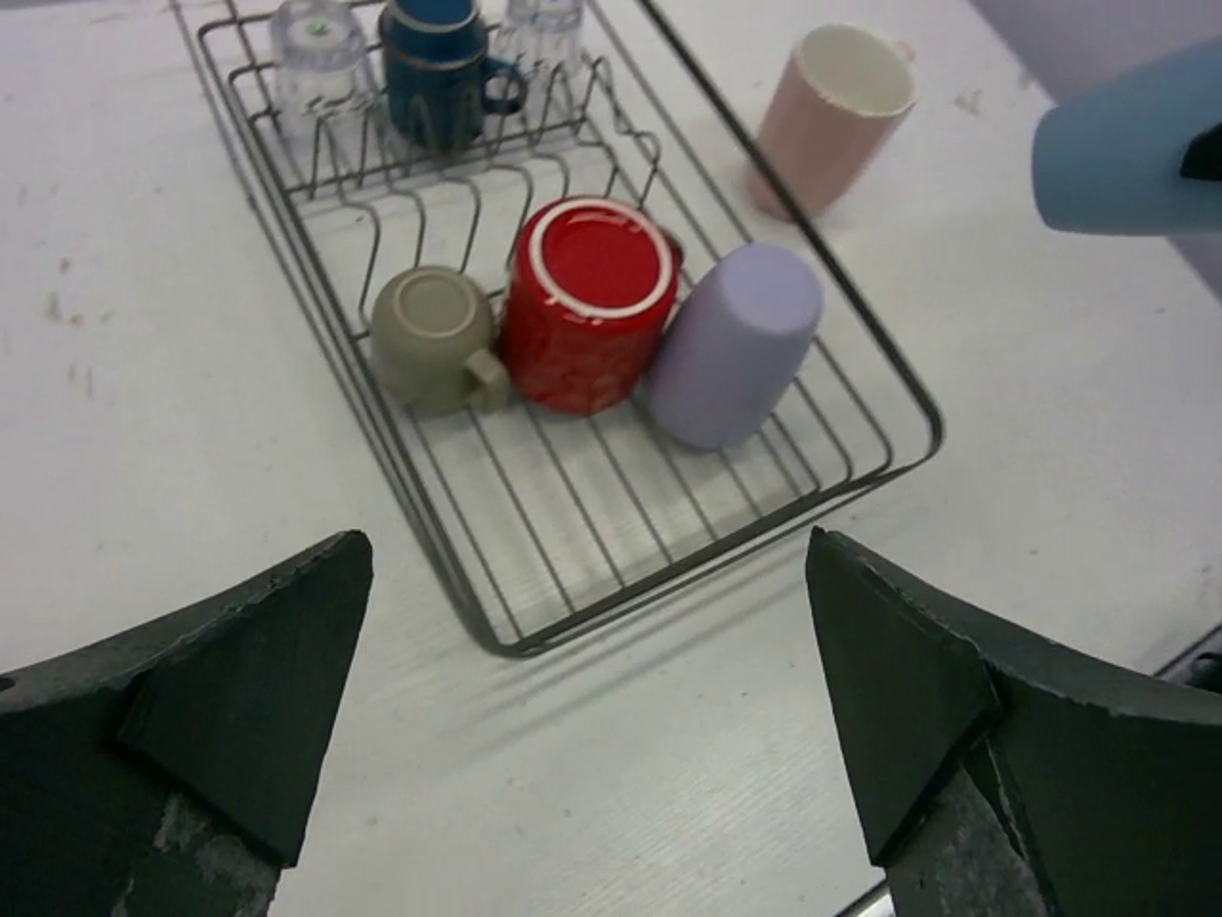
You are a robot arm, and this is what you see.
**If a hook dragged the light blue cup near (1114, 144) horizontally until it reached the nearer side edge of the picture, would it move right or left?**
Right

**Suppose the light blue cup and the pink mug near (833, 113) traded spots. Would the light blue cup then be farther from the camera than the pink mug near (833, 113)?**
Yes

**In the camera image, which one lacks the other on its right side: the light blue cup or the lavender tumbler?**
The light blue cup

**Between the pink mug near (833, 113) and the image centre, which has the larger pixel x-coordinate, the centre or the object?**
The object

**To lose sight of the pink mug near (833, 113) as quickly as possible by panning, which way should the camera go, right or left?**
Left

